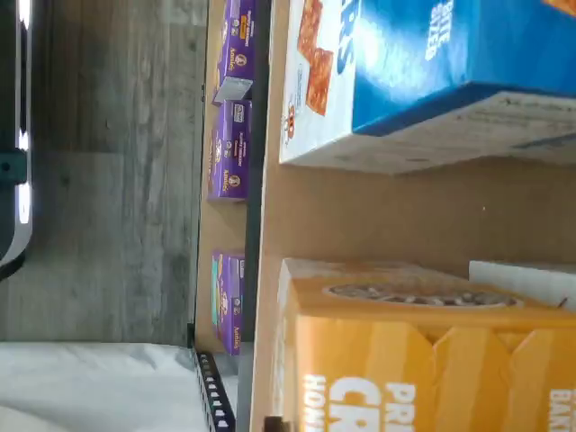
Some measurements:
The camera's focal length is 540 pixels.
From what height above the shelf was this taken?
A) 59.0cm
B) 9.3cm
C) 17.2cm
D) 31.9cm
D

